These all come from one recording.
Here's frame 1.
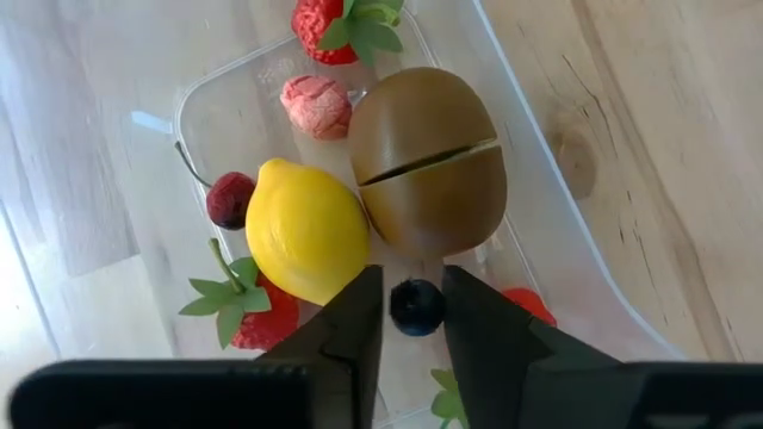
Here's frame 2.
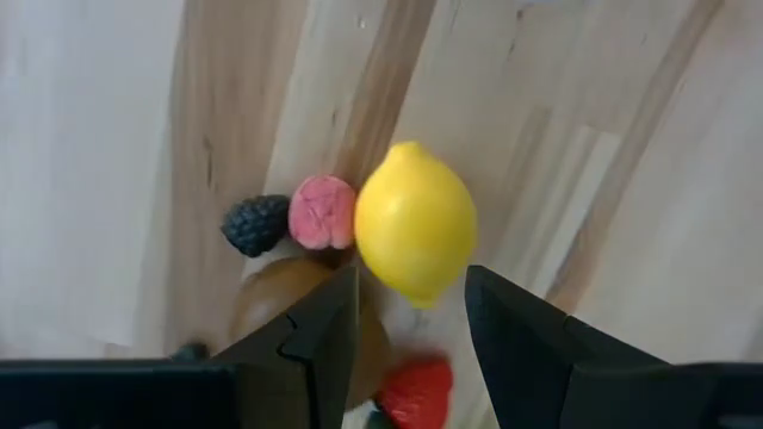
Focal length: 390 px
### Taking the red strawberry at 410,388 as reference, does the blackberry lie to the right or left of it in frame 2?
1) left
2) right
1)

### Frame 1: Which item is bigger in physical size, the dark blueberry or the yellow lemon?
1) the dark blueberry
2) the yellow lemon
2)

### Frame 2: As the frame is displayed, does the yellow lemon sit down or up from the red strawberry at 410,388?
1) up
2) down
1)

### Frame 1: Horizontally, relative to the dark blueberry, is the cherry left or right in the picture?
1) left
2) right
1)

